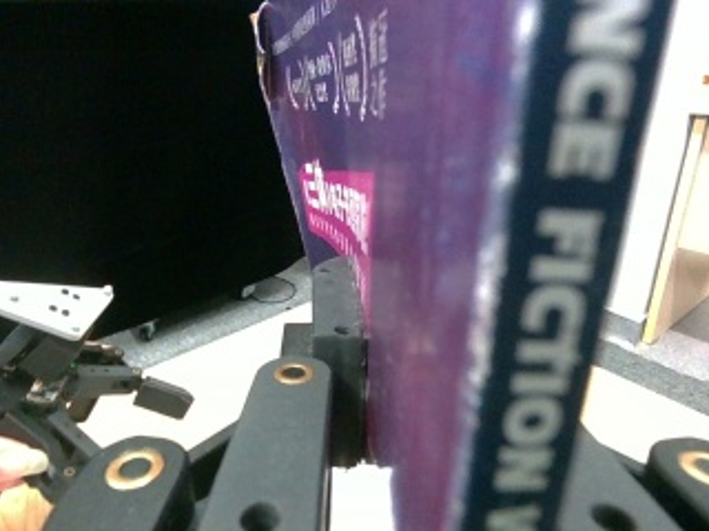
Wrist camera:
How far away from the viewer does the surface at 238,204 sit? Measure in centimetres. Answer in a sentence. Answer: Seen from the camera, the surface at 238,204 lies at a depth of 152 cm.
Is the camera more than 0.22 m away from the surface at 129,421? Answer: Yep
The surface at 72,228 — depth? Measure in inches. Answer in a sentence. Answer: The surface at 72,228 appears at a camera distance of 48 in.
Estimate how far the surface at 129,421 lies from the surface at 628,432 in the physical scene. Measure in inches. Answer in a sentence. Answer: The surface at 628,432 and the surface at 129,421 sit about 17 in from each other.
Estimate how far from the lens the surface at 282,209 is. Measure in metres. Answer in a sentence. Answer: The surface at 282,209 sits 1.66 m from the camera.
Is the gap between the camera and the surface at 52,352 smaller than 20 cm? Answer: Nope
